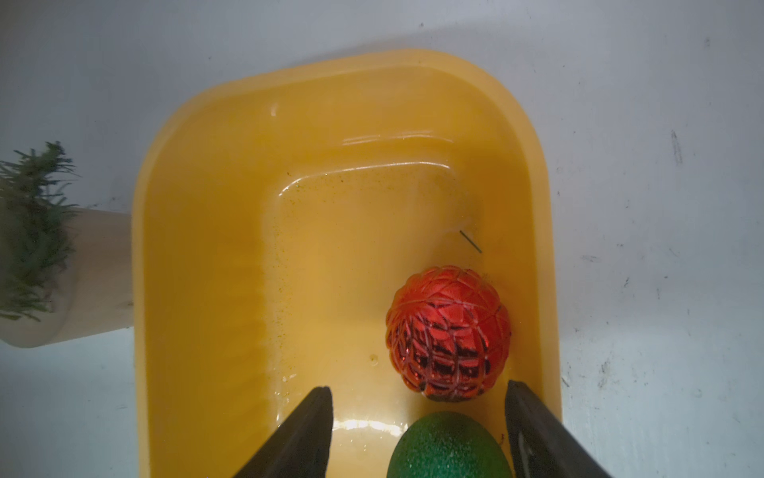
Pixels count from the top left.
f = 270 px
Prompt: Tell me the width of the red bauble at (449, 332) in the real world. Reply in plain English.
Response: roughly 52 millimetres

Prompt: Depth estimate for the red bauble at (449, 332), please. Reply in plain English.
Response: The red bauble at (449, 332) sits about 107 millimetres away.

